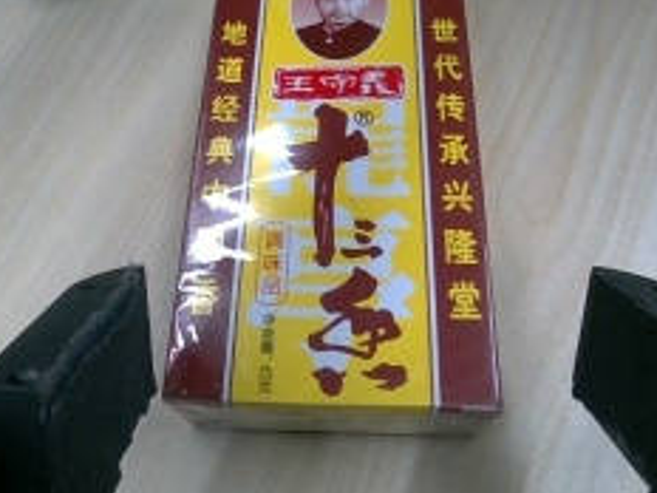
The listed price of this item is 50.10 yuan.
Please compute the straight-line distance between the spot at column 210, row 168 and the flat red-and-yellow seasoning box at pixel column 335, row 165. Straight line: 0.025m.
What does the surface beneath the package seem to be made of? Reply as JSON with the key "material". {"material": "wood or wood-grain laminate"}
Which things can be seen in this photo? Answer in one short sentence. A yellow and dark red box with Chinese writing lies on a pale wood-grain surface between two black gripper jaws.
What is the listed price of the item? 50.10 yuan
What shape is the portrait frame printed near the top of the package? Oval
